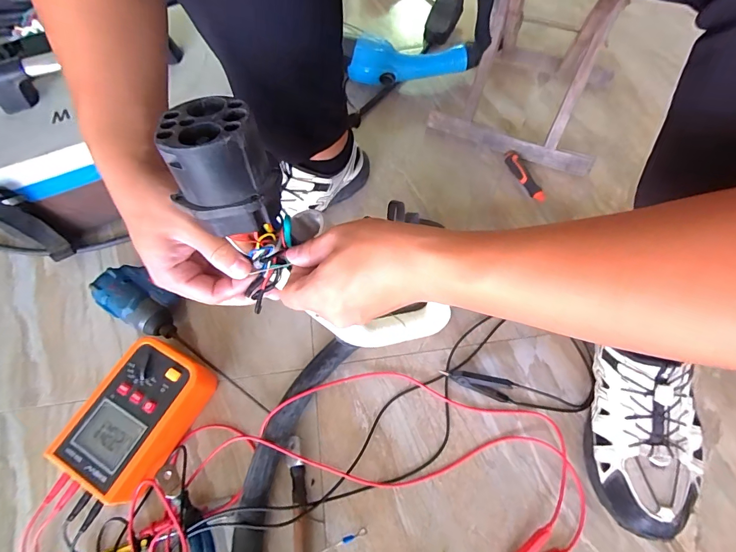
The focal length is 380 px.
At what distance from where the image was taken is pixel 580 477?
1.422 ft

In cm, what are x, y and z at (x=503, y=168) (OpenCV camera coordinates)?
(22.1, -17.5, 61.9)

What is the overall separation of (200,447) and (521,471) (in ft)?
1.249

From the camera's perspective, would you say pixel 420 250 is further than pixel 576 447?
No

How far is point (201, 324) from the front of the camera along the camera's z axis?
0.534 m

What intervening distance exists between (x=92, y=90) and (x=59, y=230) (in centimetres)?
39.0

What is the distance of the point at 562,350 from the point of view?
496 mm

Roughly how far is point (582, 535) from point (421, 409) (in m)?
0.211

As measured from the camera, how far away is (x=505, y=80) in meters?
0.731

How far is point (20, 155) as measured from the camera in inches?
18.96

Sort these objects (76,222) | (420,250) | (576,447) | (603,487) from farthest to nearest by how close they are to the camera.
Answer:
(76,222) → (576,447) → (603,487) → (420,250)

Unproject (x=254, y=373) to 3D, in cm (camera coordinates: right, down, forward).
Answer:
(-15.1, 12.9, 50.4)

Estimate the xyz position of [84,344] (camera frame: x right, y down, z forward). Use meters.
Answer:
(-0.396, 0.095, 0.531)

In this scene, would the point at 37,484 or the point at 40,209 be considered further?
the point at 40,209

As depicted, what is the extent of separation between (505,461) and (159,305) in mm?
478

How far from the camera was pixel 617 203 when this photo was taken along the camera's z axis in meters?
0.588

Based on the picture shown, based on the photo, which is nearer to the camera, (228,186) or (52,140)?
(228,186)

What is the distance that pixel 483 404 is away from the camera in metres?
0.470

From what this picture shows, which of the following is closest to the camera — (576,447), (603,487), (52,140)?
(603,487)

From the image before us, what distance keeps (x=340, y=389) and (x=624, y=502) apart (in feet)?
1.052

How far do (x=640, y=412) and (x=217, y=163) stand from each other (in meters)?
0.449

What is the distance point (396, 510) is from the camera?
42.8 centimetres

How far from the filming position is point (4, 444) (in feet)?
1.569
